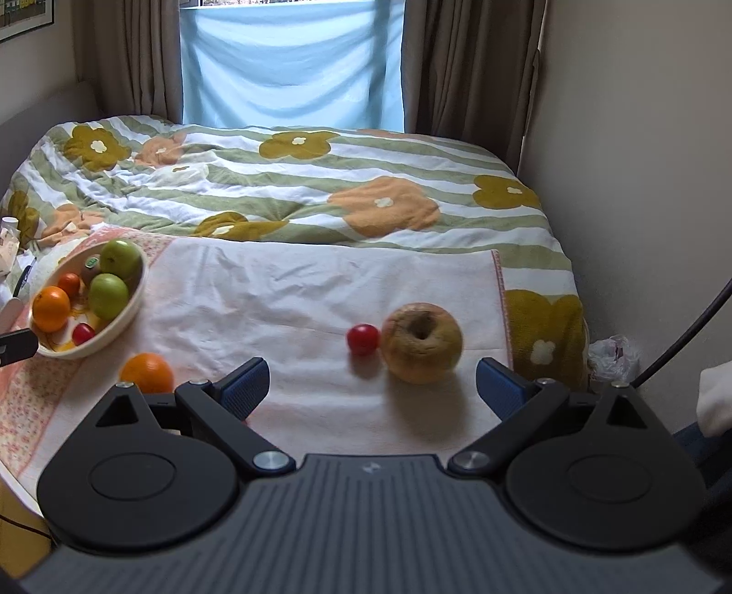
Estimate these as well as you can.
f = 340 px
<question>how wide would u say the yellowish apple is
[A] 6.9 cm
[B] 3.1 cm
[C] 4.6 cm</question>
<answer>A</answer>
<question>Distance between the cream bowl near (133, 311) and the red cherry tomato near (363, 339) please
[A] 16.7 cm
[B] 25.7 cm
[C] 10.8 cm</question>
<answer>B</answer>
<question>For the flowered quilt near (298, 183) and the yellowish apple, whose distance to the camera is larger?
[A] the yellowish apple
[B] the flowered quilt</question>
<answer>B</answer>
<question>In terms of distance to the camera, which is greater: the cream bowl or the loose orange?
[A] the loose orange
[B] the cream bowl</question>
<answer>B</answer>
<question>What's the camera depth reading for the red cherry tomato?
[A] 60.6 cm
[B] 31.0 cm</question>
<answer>B</answer>
